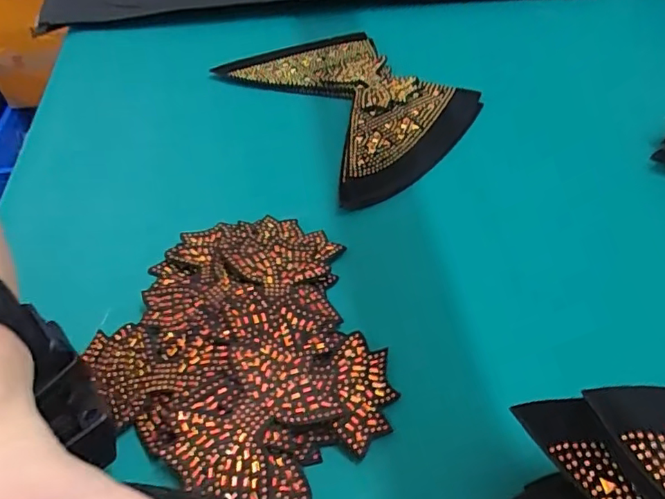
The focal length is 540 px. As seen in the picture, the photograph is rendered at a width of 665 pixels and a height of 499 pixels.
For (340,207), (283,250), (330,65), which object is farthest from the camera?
(330,65)

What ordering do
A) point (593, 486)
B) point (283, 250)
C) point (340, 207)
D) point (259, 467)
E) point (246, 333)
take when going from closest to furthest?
point (593, 486), point (259, 467), point (246, 333), point (283, 250), point (340, 207)

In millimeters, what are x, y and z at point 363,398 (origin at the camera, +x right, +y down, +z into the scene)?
(15, 73, 262)

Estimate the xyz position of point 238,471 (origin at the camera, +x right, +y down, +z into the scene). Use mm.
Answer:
(-41, 98, 236)

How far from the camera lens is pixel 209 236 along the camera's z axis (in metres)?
0.336

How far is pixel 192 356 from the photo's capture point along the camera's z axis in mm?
275

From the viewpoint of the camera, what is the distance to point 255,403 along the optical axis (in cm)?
25.3

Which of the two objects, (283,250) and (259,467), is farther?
(283,250)

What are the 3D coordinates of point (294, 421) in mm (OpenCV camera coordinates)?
(-18, 80, 250)

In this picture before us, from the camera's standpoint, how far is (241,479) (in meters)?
0.234

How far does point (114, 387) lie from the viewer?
0.883 feet

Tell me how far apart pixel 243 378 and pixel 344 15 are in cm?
42.5

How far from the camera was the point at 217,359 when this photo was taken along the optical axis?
271 mm

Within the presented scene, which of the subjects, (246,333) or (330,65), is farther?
(330,65)

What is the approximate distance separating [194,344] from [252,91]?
26.7 centimetres

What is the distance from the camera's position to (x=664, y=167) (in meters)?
0.375

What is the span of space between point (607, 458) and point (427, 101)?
0.308 m

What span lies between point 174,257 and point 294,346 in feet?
0.346

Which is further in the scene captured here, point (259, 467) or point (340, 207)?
point (340, 207)

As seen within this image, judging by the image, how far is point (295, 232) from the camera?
1.104ft

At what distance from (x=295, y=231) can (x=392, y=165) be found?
96 mm

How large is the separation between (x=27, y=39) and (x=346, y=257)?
1.306 meters

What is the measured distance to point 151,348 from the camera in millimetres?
283
